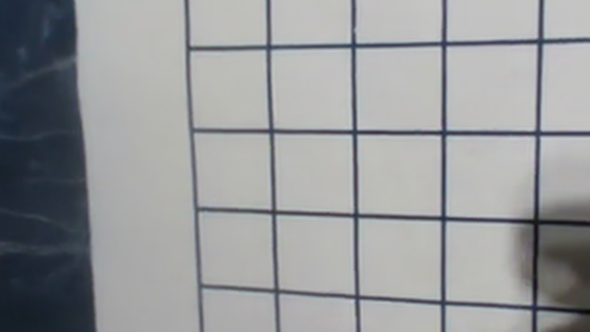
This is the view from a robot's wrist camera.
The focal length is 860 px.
pixel x=46, y=62 camera range: 0.26 meters
deeper object, pixel x=94, y=199 vs pixel x=382, y=46: Pixel x=94, y=199
pixel x=356, y=285 depth: 0.24 meters
estimated depth of pixel x=44, y=54: 0.26 meters
pixel x=432, y=186 z distance from camera: 0.23 meters
camera range to pixel x=77, y=193: 0.26 meters
